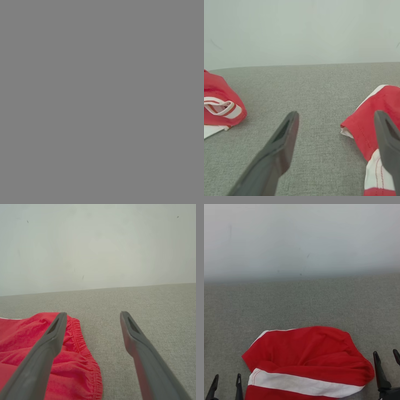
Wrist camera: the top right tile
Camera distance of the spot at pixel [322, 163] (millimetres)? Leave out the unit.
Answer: 206
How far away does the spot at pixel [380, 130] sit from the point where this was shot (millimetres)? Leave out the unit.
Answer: 91
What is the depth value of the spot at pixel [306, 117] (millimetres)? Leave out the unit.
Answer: 274
